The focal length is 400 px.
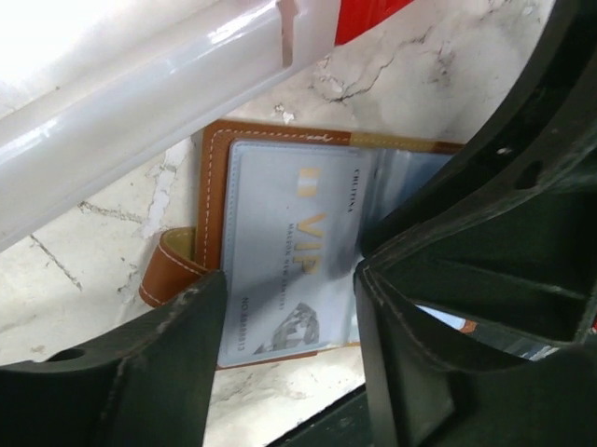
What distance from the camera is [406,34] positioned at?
0.16m

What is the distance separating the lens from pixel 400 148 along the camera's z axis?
0.570 ft

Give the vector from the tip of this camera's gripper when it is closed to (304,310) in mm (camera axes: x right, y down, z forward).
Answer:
(5, 17, 26)

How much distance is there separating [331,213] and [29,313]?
11.5 cm

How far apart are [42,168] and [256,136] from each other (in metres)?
0.07

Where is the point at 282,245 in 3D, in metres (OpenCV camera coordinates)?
(-0.006, 0.009, 0.161)

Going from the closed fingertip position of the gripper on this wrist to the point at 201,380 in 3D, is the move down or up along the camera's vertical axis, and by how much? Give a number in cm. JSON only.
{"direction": "down", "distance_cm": 2.3}

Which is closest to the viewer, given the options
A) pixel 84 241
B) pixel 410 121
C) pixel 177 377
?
pixel 177 377

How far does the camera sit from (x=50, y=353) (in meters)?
0.15

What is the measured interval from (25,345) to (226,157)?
97 mm

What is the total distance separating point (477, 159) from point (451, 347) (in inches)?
3.48

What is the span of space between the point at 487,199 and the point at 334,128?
0.220ft

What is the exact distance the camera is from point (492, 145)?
13.8 cm

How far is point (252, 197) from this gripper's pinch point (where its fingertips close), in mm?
34

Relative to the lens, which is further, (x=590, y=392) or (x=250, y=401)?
(x=250, y=401)

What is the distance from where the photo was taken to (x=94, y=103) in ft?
0.29

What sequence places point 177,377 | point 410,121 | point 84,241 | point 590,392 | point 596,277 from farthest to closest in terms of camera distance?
1. point 410,121
2. point 84,241
3. point 596,277
4. point 177,377
5. point 590,392

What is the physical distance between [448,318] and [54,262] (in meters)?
0.19

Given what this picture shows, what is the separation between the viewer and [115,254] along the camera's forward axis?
0.14 m

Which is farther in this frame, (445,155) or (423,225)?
(445,155)

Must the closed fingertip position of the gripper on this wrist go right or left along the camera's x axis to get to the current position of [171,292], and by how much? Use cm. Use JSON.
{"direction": "left", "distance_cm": 4.4}

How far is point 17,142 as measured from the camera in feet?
0.28

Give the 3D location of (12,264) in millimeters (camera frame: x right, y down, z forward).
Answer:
(-93, 14, 133)

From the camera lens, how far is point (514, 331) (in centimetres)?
14.0

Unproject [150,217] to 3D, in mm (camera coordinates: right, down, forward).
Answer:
(-53, -2, 146)

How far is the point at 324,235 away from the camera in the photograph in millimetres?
168

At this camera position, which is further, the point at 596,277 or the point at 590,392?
the point at 596,277
